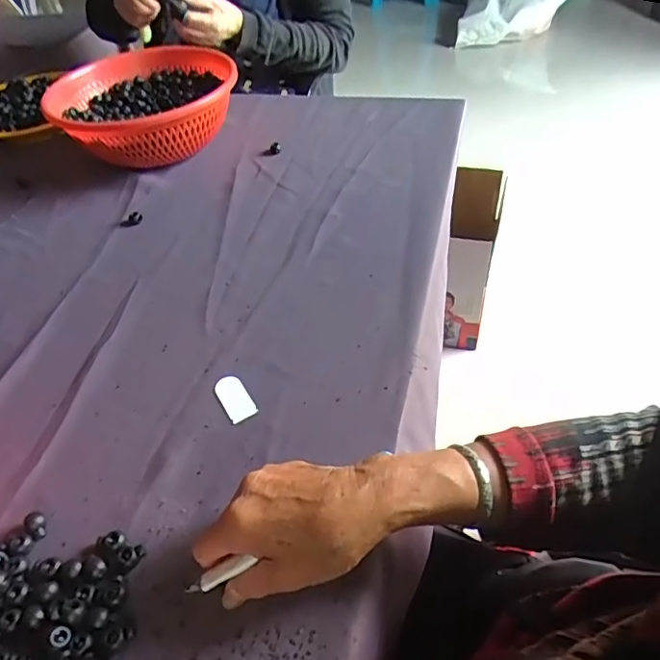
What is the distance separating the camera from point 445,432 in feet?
4.164

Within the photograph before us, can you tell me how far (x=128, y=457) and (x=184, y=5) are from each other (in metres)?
0.604

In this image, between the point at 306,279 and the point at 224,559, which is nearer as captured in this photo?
the point at 224,559

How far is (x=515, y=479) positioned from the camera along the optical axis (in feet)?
1.093

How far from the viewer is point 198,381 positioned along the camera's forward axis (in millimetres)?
479

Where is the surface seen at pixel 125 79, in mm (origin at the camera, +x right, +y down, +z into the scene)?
(-285, -349, 749)

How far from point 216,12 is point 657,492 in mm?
738

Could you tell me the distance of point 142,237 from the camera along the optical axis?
614 mm

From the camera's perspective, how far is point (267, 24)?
30.97 inches

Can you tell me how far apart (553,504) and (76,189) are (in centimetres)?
66.4

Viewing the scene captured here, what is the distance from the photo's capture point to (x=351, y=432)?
1.440 ft

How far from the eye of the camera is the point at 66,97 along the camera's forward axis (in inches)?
26.90

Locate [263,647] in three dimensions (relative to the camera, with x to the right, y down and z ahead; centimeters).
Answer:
(-4.1, 19.5, 33.0)

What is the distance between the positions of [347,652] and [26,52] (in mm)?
1239

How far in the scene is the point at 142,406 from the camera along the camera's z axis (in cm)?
46.4

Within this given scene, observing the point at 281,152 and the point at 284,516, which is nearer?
the point at 284,516

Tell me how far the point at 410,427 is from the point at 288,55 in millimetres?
647

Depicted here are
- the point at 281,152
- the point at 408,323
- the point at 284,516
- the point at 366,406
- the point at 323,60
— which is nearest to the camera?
the point at 284,516

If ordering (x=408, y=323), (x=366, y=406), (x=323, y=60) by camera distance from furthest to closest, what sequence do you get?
1. (x=323, y=60)
2. (x=408, y=323)
3. (x=366, y=406)

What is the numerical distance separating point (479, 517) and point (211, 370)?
0.262 metres

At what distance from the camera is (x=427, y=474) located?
0.323 m

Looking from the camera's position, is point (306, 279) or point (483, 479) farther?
point (306, 279)

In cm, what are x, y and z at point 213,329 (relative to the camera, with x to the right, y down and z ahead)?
(-11.3, 0.0, 52.1)
